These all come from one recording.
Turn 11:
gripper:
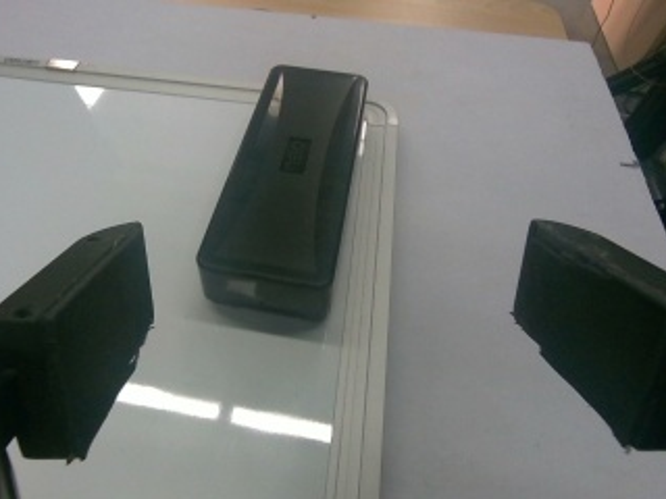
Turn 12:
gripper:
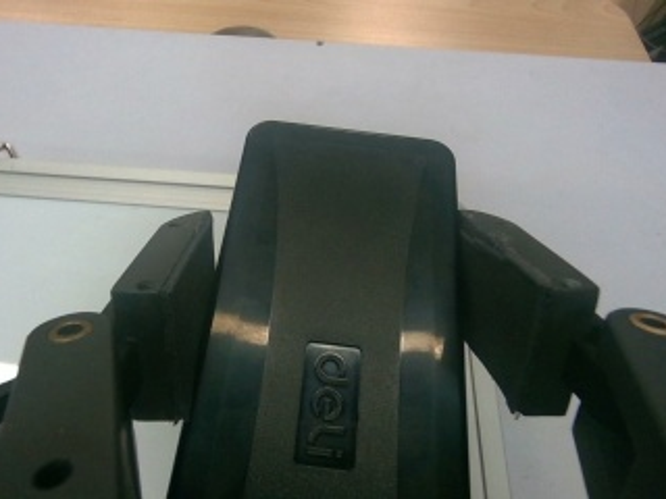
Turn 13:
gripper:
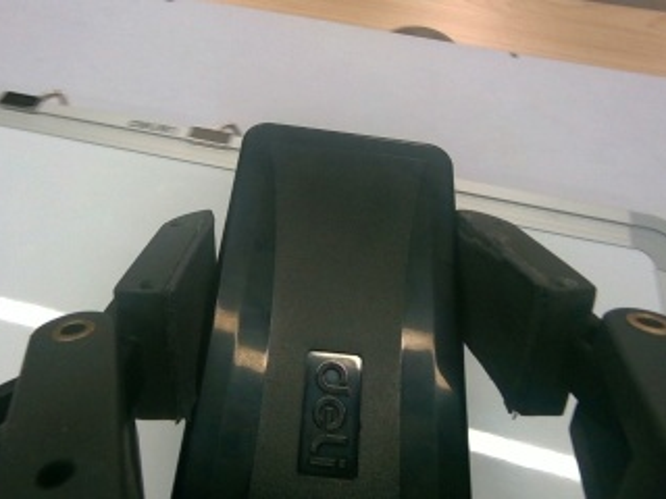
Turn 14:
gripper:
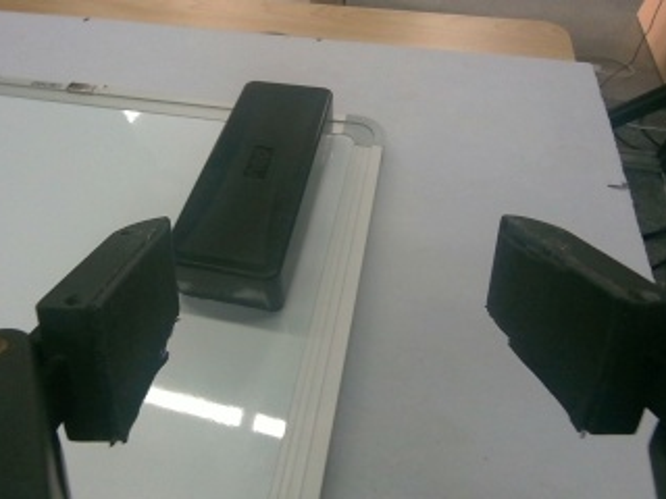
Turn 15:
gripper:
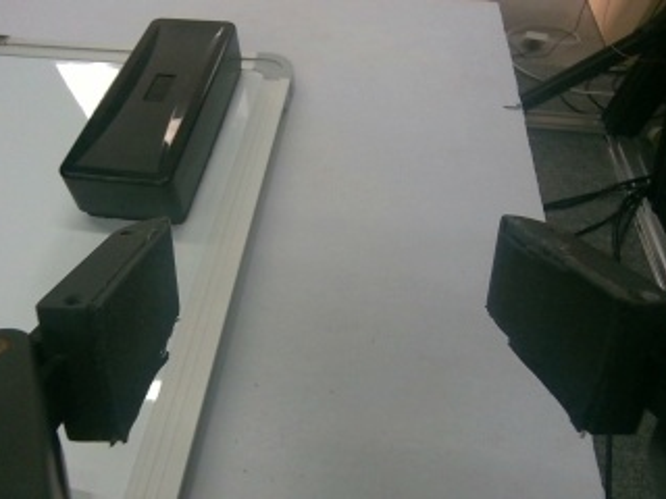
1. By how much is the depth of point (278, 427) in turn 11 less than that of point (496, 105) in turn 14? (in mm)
145
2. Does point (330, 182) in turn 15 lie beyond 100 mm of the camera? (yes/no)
yes
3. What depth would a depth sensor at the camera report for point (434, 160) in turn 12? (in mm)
96
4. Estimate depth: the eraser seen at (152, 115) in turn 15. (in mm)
202
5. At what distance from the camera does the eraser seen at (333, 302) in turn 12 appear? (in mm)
80
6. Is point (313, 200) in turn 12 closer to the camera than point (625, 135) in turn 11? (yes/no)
yes
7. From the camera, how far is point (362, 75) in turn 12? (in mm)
234
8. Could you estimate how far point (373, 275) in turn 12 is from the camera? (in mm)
83
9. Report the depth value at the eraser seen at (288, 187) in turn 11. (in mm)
181
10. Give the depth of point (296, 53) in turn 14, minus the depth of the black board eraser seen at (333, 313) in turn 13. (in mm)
261
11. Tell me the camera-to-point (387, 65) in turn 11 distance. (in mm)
303
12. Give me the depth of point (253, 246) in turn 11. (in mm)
164
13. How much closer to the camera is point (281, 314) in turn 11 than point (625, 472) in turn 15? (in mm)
544
